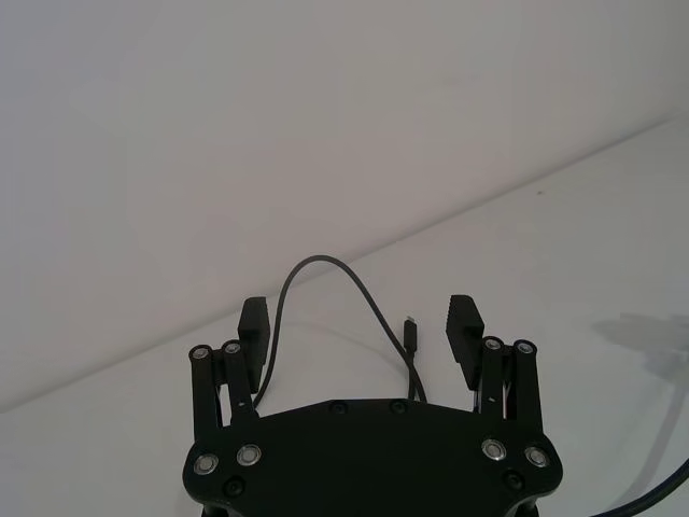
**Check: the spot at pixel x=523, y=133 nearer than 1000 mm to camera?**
Yes

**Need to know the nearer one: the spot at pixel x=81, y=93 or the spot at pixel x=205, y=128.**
Of the spot at pixel x=205, y=128 and the spot at pixel x=81, y=93, the one nearer the lens is the spot at pixel x=81, y=93.

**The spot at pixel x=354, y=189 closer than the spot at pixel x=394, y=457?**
No

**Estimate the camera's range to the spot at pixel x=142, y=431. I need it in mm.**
In this image, the depth of the spot at pixel x=142, y=431 is roughly 354 mm.

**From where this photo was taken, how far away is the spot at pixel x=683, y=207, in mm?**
The spot at pixel x=683, y=207 lies at roughly 443 mm from the camera.

